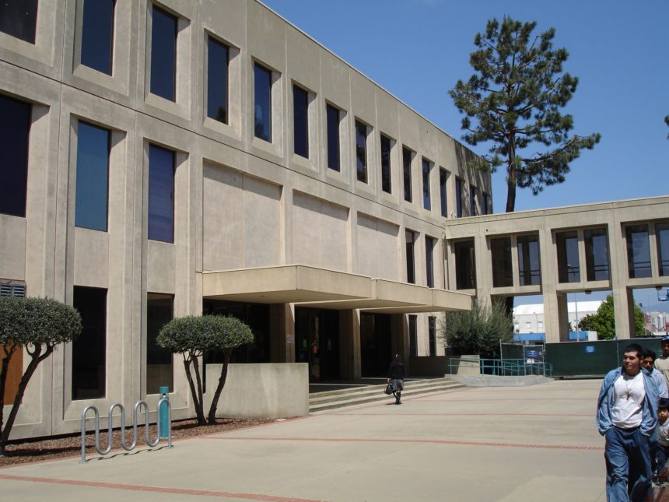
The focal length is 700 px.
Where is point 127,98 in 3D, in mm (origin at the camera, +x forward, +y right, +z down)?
(19062, -5597, -4132)

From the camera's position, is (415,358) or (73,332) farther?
(415,358)

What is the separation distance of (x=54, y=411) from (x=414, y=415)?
868 centimetres

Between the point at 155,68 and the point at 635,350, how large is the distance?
16814 millimetres

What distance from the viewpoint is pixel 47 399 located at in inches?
634

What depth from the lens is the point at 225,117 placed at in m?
22.9

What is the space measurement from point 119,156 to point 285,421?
8.25 metres

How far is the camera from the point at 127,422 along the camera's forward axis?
715 inches

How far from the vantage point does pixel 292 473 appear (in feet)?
33.0

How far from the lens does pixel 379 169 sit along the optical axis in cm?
3188

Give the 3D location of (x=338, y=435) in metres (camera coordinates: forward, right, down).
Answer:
(14.45, 0.07, 3.79)

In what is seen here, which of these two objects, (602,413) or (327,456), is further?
(327,456)

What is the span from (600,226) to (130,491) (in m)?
31.9

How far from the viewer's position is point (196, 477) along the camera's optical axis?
10133 millimetres

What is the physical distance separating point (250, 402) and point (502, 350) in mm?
17971

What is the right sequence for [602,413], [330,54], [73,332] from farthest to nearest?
[330,54]
[73,332]
[602,413]

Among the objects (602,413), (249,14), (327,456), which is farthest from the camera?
(249,14)

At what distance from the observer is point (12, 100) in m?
16.4

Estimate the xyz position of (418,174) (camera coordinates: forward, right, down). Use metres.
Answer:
(35.44, 4.21, -3.84)

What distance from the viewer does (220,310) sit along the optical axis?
2258cm

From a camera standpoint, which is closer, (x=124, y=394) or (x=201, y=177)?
(x=124, y=394)

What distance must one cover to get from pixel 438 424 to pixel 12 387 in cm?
947

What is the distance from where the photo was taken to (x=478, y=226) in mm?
38406
